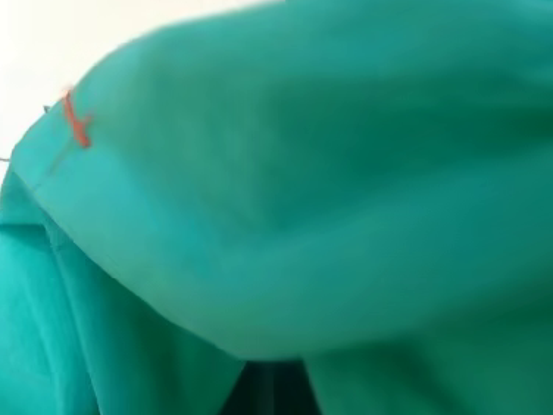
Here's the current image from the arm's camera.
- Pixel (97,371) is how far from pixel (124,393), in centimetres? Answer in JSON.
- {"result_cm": 0.5}
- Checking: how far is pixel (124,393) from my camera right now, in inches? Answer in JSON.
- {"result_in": 3.0}
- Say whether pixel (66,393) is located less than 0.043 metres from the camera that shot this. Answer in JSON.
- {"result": false}
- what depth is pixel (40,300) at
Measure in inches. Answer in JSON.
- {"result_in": 3.4}
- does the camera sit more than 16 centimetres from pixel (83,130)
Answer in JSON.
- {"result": false}
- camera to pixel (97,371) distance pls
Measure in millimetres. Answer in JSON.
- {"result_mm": 76}
